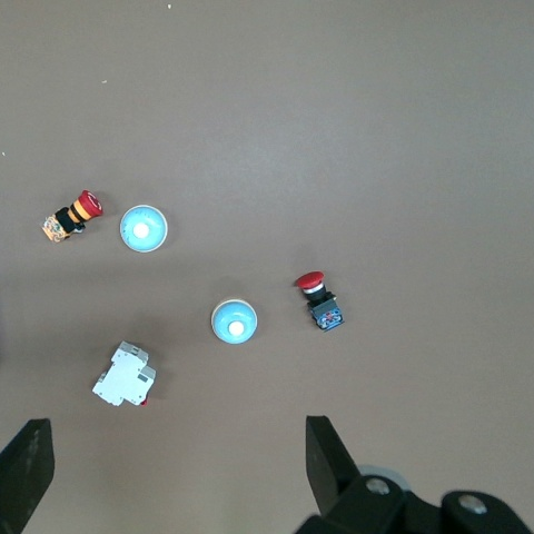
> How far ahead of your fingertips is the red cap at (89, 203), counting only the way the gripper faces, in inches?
Looks like 16.1 inches.
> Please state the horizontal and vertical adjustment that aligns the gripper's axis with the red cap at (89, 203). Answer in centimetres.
It's 13.8 centimetres left and 9.8 centimetres up in the gripper's frame.
